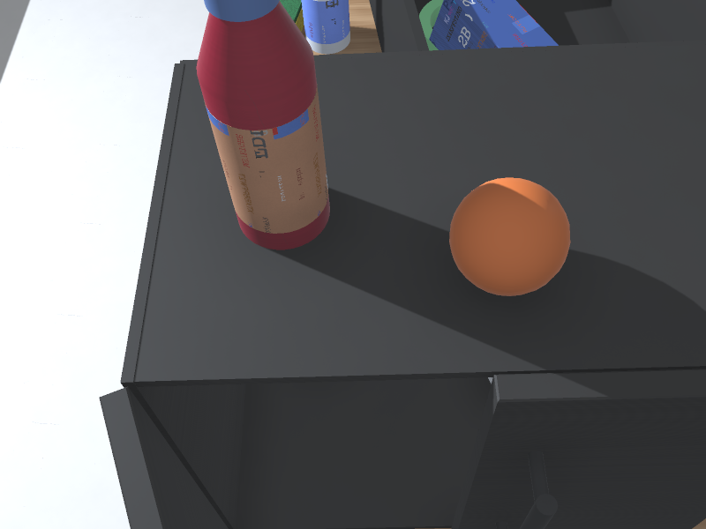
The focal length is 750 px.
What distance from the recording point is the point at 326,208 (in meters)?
0.395

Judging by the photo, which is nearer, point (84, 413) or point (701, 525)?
point (701, 525)

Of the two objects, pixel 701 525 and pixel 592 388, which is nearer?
pixel 592 388

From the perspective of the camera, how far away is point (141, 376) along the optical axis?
360mm

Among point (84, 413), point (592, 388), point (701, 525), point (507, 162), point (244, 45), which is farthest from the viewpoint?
point (84, 413)

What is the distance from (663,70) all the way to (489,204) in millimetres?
196

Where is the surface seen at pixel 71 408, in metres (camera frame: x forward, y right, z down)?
(1.688, -0.632, 0.324)

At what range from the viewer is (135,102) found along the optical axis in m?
2.209

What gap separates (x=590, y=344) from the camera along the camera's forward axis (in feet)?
1.180

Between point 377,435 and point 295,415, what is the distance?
7.3cm

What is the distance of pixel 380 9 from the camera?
2.811 ft

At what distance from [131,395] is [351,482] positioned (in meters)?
0.298

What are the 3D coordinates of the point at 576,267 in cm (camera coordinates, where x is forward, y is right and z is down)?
(38.3, 11.4, 0.2)

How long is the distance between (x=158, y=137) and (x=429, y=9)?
1389mm

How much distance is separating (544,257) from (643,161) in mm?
125

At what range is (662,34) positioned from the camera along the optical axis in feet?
2.665

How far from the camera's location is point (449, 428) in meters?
0.636

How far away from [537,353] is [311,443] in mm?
320

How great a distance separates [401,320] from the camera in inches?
14.59

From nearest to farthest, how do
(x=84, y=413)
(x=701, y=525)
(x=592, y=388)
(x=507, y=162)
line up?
(x=592, y=388) < (x=507, y=162) < (x=701, y=525) < (x=84, y=413)

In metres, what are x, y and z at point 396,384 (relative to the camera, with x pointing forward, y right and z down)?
(0.659, 0.038, 0.106)

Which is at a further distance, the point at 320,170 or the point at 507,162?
the point at 507,162

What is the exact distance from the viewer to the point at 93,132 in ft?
7.053
